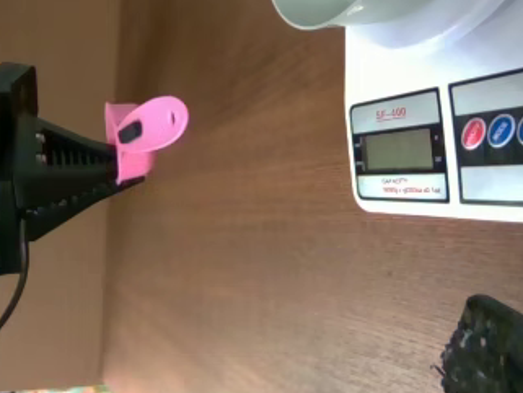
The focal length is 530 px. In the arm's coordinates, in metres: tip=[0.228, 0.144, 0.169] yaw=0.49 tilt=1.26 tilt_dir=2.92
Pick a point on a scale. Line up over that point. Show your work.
Scale: pixel (494, 101)
Spot straight below the gripper: right of the picture
Error right in the picture ≈ -0.060 m
Error up in the picture ≈ 0.074 m
Picture right, in the arm's axes = (cos(yaw), sin(yaw)) = (cos(0.49), sin(0.49)) = (0.882, 0.471)
Picture up, in the arm's axes = (-sin(yaw), cos(yaw)) = (-0.471, 0.882)
Move = error right × picture right + error up × picture up = -0.060 × (0.882, 0.471) + 0.074 × (-0.471, 0.882) = (-0.088, 0.037) m
New position = tip + move = (0.228, 0.144) + (-0.088, 0.037) = (0.140, 0.181) m
Distance to move = √((-0.088)² + 0.037²) = 0.095 m
Lined up before moving (within 0.02 m)? 0.095 ≥ 0.02, so no
